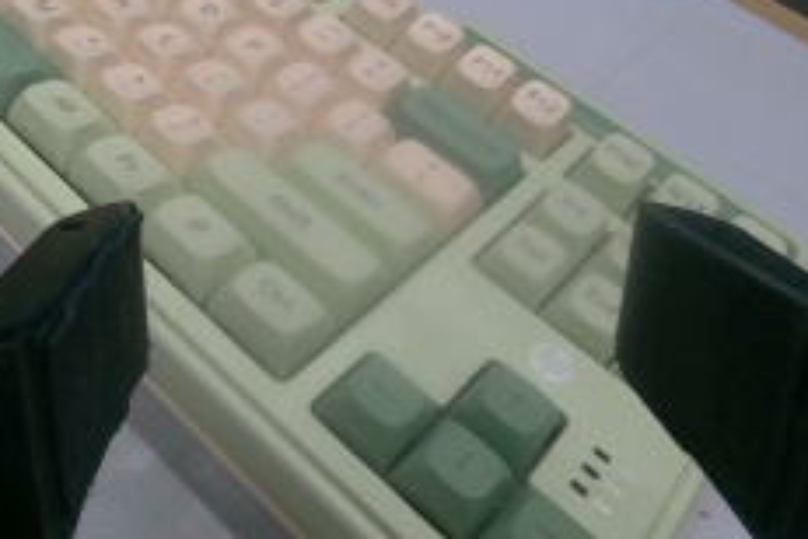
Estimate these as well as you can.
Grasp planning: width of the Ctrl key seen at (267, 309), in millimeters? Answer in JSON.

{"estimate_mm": 23}

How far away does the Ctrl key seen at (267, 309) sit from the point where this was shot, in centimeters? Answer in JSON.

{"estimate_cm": 15.2}

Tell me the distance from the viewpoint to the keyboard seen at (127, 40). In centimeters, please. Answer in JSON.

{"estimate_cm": 20.5}

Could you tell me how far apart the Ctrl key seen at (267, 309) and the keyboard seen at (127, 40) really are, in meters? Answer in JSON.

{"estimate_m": 0.095}

